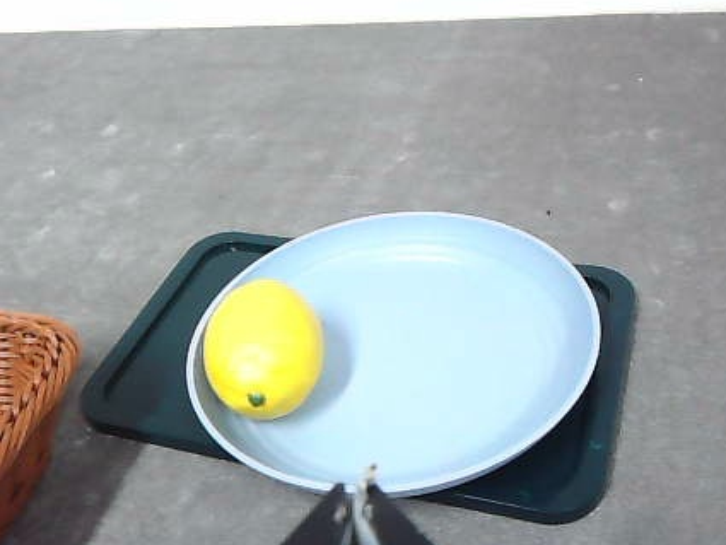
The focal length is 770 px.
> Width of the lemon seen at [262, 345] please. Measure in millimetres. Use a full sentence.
To grasp the lemon seen at [262, 345], the gripper must open about 59 millimetres.
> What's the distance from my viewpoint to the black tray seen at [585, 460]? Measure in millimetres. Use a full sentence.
Relative to the camera, the black tray seen at [585, 460] sits at a depth of 331 millimetres.
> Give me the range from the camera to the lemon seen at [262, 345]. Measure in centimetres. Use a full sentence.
Along the camera's viewing axis, the lemon seen at [262, 345] is 34.1 centimetres out.
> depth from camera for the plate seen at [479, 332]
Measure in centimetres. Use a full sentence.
From the lens, the plate seen at [479, 332] is about 39.0 centimetres away.
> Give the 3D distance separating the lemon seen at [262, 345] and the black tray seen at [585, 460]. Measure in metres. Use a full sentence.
A straight line from the lemon seen at [262, 345] to the black tray seen at [585, 460] would be 0.149 metres long.
